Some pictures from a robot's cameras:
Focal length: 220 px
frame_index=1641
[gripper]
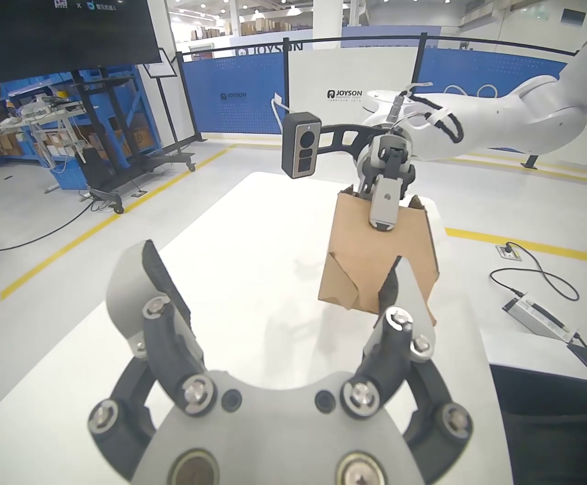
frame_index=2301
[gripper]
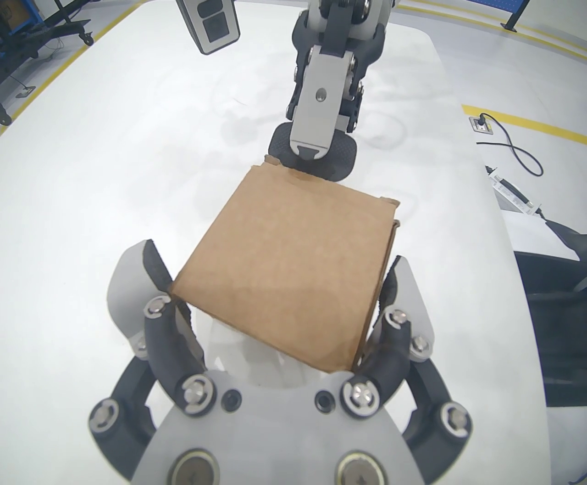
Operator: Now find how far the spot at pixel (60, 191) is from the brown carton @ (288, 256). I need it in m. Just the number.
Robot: 0.254
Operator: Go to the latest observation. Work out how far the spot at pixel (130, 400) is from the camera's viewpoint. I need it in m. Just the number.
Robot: 0.066
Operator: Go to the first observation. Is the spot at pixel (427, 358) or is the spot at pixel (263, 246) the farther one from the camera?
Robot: spot at pixel (263, 246)
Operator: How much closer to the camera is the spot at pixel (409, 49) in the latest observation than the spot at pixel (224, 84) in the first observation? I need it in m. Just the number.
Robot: 2.431
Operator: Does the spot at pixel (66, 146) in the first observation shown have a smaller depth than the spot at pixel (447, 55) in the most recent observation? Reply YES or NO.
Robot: NO
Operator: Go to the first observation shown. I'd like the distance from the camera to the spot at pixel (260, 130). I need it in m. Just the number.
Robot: 3.045
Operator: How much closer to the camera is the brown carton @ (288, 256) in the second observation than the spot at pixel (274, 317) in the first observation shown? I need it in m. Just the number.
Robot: 0.249
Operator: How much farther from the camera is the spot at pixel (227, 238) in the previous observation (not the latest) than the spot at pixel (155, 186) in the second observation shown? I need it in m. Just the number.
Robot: 0.285
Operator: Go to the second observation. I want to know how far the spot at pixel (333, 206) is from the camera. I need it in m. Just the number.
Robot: 0.112
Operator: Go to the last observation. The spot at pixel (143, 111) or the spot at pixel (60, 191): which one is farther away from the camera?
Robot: spot at pixel (143, 111)
